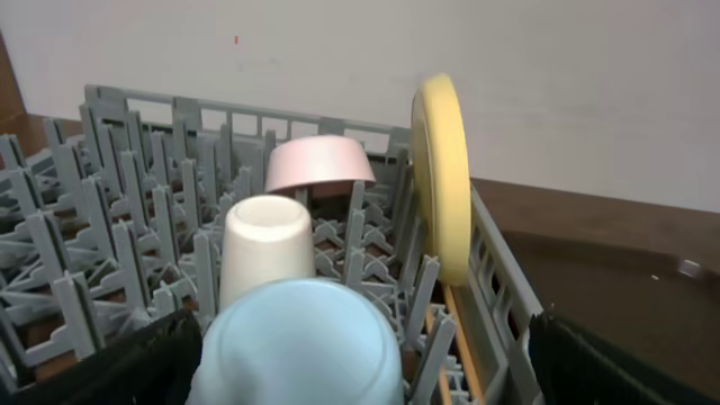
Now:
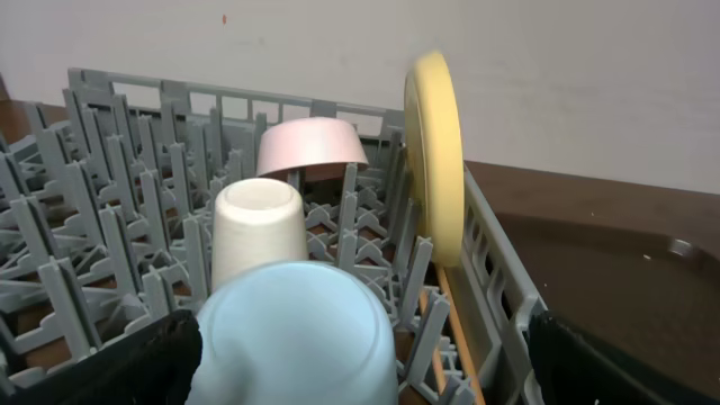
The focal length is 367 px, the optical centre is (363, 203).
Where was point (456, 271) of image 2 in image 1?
[462, 290]
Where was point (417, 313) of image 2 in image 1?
[424, 331]
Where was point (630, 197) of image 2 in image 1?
[637, 216]
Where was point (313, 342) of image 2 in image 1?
[320, 361]
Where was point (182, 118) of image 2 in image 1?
[193, 134]
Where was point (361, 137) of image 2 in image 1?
[368, 154]
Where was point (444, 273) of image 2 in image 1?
[451, 292]
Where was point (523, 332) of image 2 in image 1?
[530, 353]
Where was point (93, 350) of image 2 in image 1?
hidden
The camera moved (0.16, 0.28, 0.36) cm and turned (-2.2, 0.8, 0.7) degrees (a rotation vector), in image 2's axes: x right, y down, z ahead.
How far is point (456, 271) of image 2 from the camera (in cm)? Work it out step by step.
In image 1: (462, 290)
Lens distortion: small
With the camera's turn undone = (462, 290) rotated by (2.2, -0.8, -0.7) degrees = (457, 274)
Shift in y = 274 - 271 = 3 px, too small to triangulate
Depth by eye ~ 30.9 cm
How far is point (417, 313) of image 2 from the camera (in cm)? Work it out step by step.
In image 1: (424, 331)
Lens distortion: small
With the camera's turn undone = (424, 331) rotated by (2.2, -0.8, -0.7) degrees = (419, 314)
Shift in x = 419 - 417 = 2 px, too small to triangulate
Depth by eye ~ 31.0 cm
